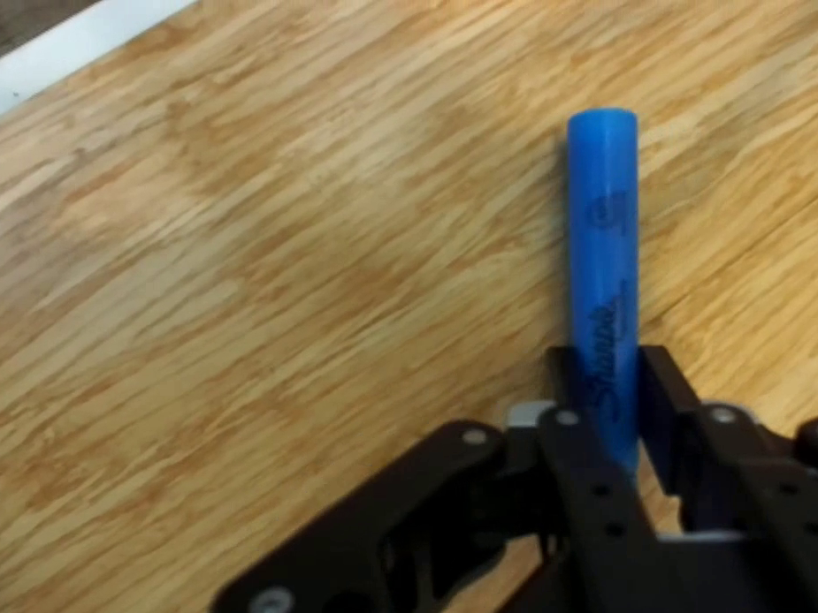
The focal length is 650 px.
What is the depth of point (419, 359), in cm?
16.9
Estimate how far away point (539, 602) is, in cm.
8.5
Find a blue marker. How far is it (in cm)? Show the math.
Position in the image: (605, 126)
Endpoints: (570, 292), (638, 292)
Apparent size = 638 - 570 = 68 px
True size ≈ 1.6 cm
Depth = focal length * true size / apparent size = 650 * 1.6 / 68 = 15.3 cm
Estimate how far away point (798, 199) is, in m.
0.187
